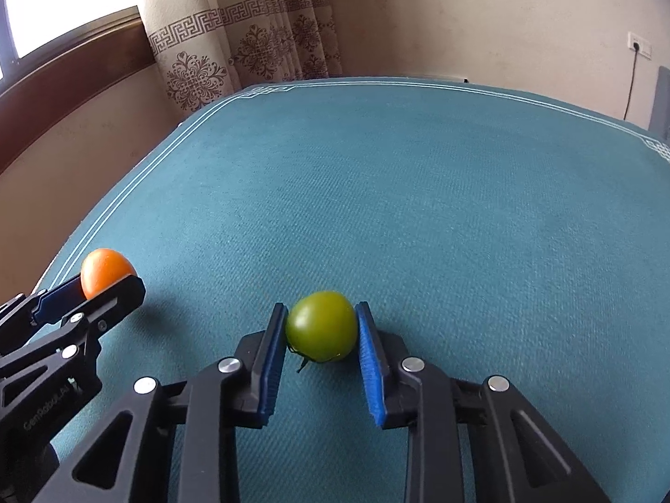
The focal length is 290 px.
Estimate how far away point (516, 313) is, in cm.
11.7
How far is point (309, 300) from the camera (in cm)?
10.9
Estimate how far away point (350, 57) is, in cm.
115.0
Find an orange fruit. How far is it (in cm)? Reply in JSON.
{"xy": [104, 265], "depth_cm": 12.4}
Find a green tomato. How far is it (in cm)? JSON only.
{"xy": [322, 322], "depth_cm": 10.0}
